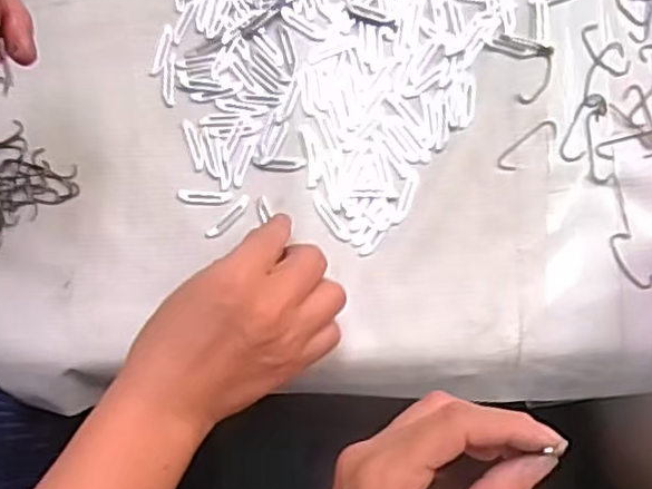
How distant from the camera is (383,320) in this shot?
0.430m

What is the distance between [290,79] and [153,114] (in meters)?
0.090

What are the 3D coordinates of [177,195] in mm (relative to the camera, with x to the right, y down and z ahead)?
(-94, -31, 459)

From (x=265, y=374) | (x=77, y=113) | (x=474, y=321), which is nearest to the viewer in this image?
(x=265, y=374)

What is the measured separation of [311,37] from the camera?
473mm

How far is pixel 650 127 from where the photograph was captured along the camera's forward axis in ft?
1.456

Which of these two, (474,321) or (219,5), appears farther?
(219,5)

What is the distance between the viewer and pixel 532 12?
46.3 cm

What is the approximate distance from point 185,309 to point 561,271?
223 millimetres

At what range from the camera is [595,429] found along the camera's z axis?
1.048 metres

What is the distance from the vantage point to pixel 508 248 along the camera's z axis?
1.438ft

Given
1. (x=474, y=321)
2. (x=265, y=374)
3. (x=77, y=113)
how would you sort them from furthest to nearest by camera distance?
(x=77, y=113) → (x=474, y=321) → (x=265, y=374)

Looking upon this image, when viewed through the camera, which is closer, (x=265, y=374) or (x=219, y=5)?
(x=265, y=374)

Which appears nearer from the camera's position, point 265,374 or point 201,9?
point 265,374

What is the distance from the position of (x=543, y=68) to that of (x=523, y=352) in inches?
6.81

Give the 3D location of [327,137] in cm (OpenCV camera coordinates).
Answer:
(0.0, -6.6, 46.0)

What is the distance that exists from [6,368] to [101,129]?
163mm

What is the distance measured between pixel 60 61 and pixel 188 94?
89 mm

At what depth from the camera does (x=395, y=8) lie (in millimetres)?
471

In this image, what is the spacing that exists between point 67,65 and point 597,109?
0.334 meters

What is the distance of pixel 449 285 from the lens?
435 mm

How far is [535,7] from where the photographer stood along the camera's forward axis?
46.3 centimetres

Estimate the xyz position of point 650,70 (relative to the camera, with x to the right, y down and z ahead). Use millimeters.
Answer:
(193, -103, 454)
